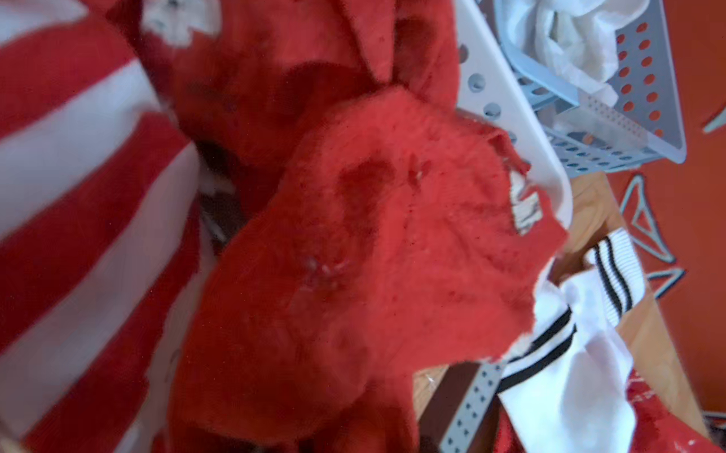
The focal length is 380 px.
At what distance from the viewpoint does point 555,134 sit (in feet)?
0.882

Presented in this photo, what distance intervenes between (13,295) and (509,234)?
121mm

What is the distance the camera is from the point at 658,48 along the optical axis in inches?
12.50

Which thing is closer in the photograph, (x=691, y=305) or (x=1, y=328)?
(x=1, y=328)

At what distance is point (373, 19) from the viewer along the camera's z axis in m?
0.093

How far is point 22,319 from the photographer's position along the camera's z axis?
7.4 centimetres

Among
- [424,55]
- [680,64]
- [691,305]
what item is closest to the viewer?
[424,55]

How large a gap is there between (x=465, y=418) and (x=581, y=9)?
9.46 inches

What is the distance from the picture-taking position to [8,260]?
7.3cm

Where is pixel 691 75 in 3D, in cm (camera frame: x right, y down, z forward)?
(32.9, -14.1, 41.2)

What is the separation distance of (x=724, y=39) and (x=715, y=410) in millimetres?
432

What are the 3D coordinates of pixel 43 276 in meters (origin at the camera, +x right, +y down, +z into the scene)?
(-0.069, 0.010, 0.077)

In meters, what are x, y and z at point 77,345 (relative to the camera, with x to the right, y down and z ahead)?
(-0.065, 0.025, 0.081)

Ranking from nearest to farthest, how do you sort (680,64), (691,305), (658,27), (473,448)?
(473,448), (658,27), (680,64), (691,305)

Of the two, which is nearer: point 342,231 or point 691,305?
point 342,231

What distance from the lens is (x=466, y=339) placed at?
0.096 m

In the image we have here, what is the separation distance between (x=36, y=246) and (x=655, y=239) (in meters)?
0.596

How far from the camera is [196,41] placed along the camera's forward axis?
113mm

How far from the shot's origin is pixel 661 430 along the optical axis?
0.956 ft

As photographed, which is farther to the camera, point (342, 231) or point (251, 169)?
point (251, 169)

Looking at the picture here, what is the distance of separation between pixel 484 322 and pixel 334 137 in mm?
58

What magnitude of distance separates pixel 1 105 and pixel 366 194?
8.0 cm

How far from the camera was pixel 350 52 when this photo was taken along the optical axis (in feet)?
0.325
